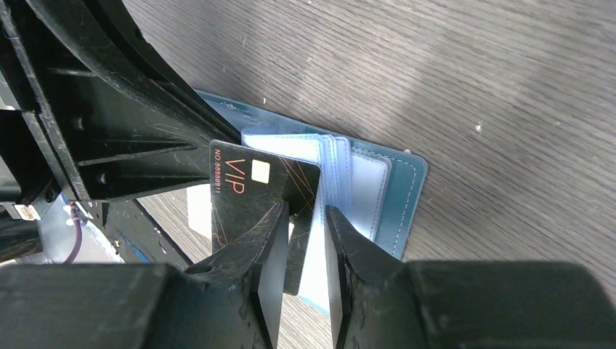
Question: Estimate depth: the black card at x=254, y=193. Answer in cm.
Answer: It's roughly 15.6 centimetres from the lens.

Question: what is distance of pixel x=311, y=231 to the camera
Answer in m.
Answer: The camera is 0.157 metres from pixel x=311, y=231.

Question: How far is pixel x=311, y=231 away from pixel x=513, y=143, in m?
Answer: About 0.094 metres.

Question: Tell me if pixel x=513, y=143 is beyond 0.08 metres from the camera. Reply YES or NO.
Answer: YES

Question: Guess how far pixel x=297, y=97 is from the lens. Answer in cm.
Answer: It's 15.5 centimetres away.

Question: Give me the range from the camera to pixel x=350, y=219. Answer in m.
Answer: Depth: 0.151 metres.

